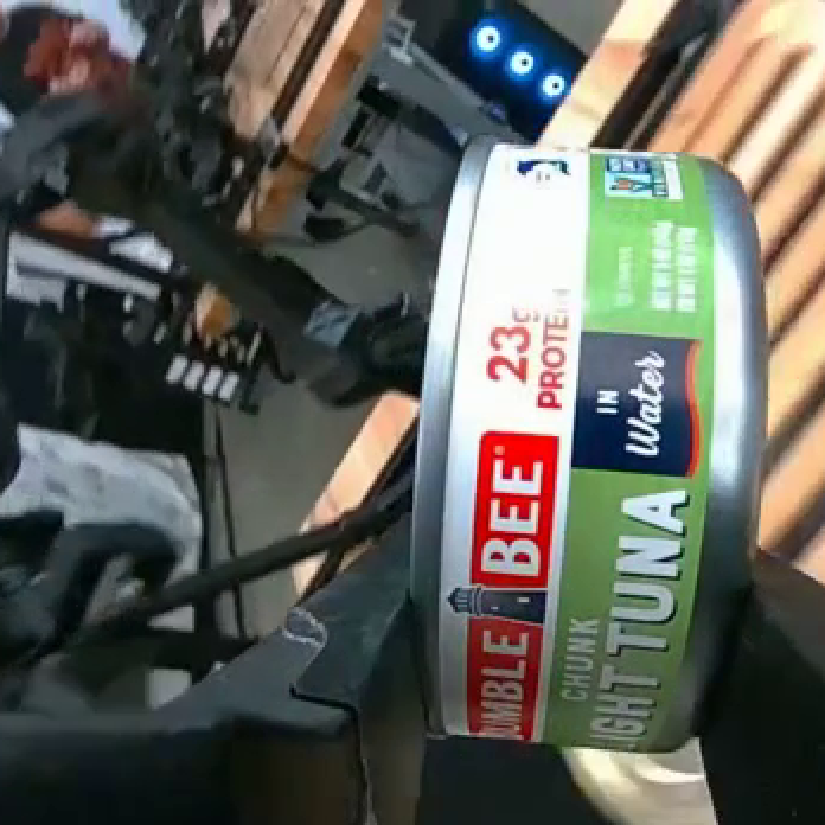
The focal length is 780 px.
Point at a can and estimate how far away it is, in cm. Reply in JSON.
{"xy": [593, 389], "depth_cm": 8.1}
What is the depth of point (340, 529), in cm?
75.2
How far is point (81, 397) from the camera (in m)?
1.941
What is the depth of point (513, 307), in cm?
8.3
